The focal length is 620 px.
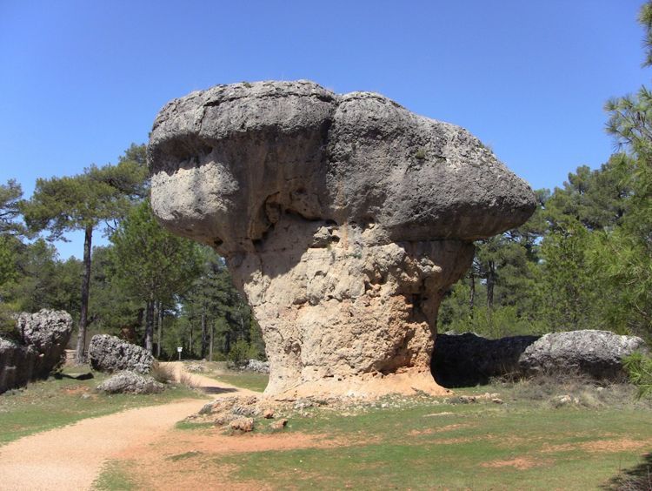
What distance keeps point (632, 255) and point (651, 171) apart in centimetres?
83

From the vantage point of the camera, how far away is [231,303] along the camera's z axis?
47219mm

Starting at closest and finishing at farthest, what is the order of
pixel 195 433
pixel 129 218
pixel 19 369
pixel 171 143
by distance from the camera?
pixel 195 433, pixel 171 143, pixel 19 369, pixel 129 218

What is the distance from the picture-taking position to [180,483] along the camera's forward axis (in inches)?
338

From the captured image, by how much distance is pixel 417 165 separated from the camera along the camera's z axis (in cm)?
1411

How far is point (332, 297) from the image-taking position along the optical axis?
14.7 m

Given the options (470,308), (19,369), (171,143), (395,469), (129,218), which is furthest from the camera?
(470,308)

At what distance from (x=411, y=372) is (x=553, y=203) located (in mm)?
23596

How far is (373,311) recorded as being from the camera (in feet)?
47.5

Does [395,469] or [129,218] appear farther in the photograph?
[129,218]

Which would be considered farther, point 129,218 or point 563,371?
point 129,218

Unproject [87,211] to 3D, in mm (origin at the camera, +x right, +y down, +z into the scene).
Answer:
(-10820, -1518, 28125)

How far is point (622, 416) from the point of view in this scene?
36.9 ft

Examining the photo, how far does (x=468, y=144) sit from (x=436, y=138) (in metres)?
0.84

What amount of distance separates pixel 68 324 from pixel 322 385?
961 centimetres

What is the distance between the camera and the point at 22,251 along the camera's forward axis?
125 ft

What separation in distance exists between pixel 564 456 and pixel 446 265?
23.0 ft

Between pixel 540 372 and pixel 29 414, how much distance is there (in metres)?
12.5

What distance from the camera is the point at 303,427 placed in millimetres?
11898

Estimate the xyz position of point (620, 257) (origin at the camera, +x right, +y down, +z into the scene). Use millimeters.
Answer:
(2789, 111, 5879)

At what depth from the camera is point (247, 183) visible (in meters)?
14.4

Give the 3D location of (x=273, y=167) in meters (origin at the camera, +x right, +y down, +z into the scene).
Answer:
(-1.20, -1.78, 14.21)

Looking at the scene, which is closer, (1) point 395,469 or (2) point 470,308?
(1) point 395,469
